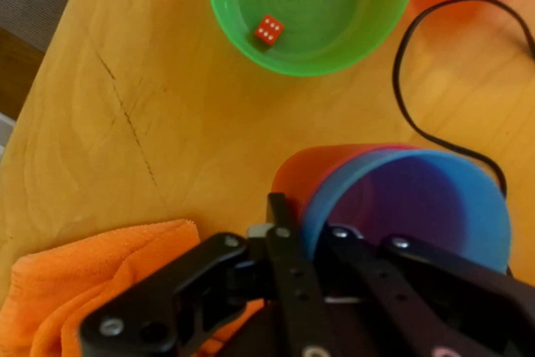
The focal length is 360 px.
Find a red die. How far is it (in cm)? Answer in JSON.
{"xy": [269, 29], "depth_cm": 24.4}
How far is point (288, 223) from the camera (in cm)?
13.5
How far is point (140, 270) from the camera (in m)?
0.283
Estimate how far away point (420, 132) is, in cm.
27.1
